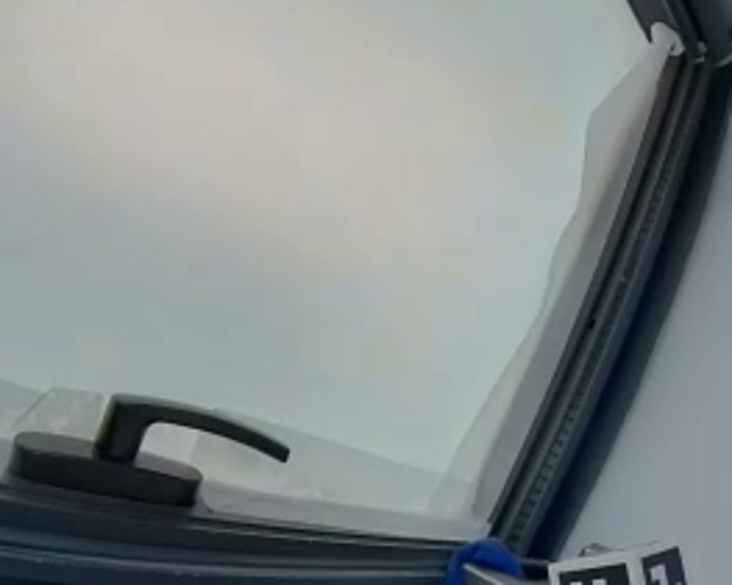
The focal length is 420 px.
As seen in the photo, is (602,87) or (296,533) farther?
(602,87)

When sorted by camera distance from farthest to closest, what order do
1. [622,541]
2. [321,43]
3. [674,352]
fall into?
[674,352] → [622,541] → [321,43]

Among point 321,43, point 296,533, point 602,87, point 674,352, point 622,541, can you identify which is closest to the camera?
point 296,533

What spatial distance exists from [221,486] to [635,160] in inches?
22.97

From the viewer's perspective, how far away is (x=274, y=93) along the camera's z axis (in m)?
0.294

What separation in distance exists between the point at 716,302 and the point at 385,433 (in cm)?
39.6

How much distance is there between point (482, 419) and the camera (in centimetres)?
42.8

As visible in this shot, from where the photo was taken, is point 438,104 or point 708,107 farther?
point 708,107

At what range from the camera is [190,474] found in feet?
0.850

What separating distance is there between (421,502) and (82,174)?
40.7 cm

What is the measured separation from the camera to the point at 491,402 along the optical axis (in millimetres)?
429

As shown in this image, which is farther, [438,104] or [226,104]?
[438,104]

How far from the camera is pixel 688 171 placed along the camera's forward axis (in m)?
0.463

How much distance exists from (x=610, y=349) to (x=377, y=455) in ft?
0.930

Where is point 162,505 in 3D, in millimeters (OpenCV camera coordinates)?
(-136, 129, 239)

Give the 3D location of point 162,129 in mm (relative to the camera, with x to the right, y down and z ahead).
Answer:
(-126, -106, 263)

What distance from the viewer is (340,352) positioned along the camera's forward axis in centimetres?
34.0

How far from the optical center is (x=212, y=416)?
267 mm

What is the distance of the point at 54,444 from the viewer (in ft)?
0.715

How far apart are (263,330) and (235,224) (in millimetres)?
76

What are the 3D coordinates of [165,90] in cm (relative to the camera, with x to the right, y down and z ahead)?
(-12.5, -13.1, 26.1)

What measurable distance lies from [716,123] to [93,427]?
0.760 meters

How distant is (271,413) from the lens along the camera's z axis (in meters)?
0.315
